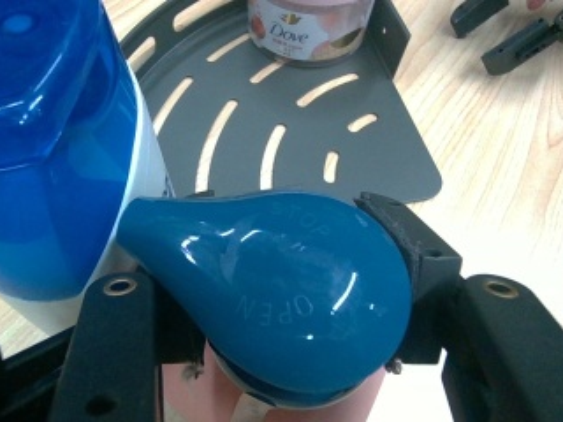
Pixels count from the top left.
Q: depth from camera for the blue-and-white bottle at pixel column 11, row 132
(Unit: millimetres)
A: Roughly 51 millimetres.
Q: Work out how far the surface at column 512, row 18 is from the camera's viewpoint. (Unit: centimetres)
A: Roughly 33.9 centimetres.
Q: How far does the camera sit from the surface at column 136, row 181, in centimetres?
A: Roughly 6.6 centimetres.
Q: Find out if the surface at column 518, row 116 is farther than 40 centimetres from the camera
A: No.
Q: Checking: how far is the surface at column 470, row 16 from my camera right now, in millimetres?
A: Roughly 304 millimetres.
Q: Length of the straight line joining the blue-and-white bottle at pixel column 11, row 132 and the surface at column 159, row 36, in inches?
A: Roughly 9.9 inches.
